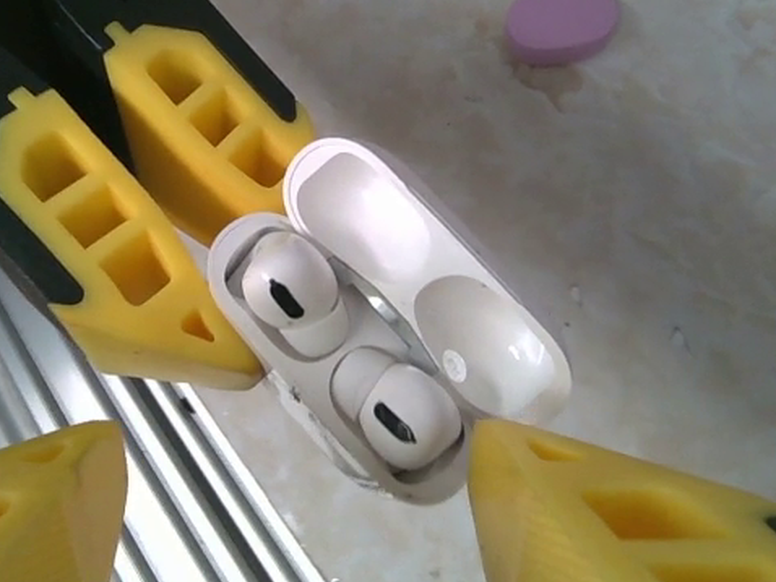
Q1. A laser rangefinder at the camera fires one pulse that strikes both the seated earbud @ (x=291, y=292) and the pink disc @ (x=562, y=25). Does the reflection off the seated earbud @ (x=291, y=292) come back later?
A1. No.

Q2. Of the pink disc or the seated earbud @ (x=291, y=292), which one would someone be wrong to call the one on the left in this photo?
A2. The pink disc.

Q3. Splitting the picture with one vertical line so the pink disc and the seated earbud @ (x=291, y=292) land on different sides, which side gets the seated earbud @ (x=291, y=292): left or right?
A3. Left.

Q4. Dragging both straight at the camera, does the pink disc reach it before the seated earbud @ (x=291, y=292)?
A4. No.

